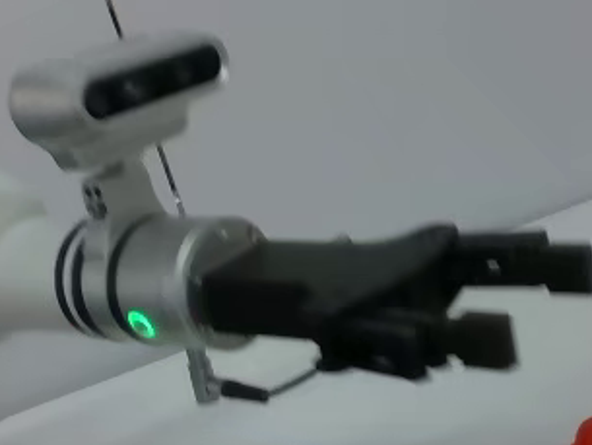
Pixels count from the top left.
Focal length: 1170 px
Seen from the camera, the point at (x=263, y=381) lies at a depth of 790 millimeters.
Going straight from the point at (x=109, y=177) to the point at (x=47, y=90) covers 58 millimeters.
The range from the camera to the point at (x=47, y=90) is 461 millimeters.
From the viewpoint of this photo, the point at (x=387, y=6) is 928 millimeters away.
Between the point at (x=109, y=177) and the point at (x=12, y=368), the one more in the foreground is the point at (x=109, y=177).
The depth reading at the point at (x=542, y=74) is 964 millimeters.
